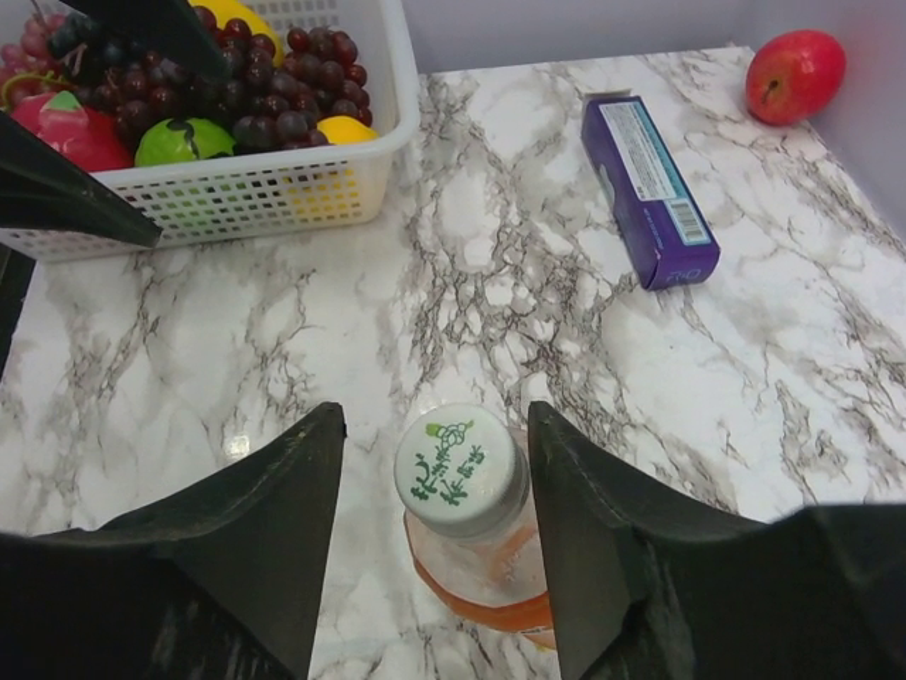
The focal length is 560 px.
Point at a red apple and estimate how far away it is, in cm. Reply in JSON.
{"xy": [793, 77], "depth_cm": 49.2}
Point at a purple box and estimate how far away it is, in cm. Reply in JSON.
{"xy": [649, 190], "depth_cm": 43.1}
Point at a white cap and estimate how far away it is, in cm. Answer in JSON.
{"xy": [456, 468], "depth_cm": 12.8}
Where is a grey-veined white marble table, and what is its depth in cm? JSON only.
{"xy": [494, 285], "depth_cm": 43.0}
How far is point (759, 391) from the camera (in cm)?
38.4
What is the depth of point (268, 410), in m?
0.373
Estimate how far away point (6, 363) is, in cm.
39.1
